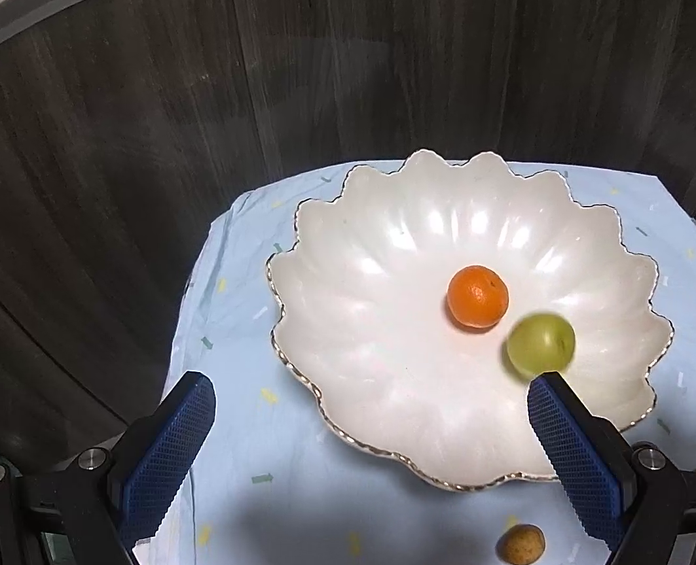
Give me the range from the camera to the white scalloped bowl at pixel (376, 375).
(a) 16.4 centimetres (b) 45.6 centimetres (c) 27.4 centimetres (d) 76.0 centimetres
(c)

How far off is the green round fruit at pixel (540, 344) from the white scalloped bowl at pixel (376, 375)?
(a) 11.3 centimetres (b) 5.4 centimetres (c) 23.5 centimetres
(a)

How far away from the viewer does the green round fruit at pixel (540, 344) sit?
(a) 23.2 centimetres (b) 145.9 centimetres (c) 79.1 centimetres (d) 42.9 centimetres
(a)

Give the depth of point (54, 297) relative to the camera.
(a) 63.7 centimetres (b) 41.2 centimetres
(b)

